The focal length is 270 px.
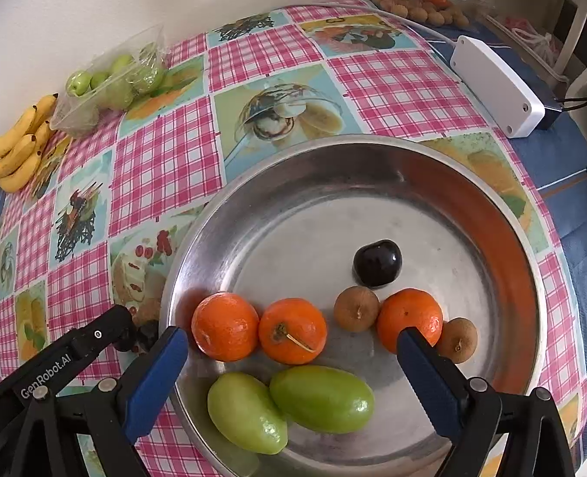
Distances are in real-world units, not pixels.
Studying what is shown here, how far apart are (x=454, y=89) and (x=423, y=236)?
0.575 ft

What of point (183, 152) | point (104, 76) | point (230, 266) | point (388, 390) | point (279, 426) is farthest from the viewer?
point (104, 76)

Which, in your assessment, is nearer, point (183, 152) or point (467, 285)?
point (467, 285)

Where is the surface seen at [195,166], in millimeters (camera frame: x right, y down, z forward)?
(-84, -63, 212)

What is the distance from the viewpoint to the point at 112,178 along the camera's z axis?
0.751ft

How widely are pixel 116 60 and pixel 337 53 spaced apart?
0.322m

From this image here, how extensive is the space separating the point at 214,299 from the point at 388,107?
20.5cm

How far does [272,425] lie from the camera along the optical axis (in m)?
0.114

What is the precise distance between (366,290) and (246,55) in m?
0.289

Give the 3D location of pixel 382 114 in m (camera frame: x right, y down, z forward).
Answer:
(0.075, -0.107, 0.201)

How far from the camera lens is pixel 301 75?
0.747 ft

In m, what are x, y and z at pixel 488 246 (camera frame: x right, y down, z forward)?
(0.127, 0.003, 0.140)

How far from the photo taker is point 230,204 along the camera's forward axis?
0.520 feet

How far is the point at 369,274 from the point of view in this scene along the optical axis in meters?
0.142

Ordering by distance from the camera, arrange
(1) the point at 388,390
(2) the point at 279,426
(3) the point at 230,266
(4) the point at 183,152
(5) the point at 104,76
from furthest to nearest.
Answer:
(5) the point at 104,76 > (4) the point at 183,152 > (3) the point at 230,266 > (1) the point at 388,390 > (2) the point at 279,426

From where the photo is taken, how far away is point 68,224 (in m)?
0.225

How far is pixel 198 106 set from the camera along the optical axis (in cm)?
23.6

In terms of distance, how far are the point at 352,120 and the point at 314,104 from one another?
3.8 cm

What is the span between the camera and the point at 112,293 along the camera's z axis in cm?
18.6

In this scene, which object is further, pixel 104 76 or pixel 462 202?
pixel 104 76

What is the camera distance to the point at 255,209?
0.169 m

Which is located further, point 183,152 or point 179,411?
point 183,152

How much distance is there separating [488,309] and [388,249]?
0.284ft
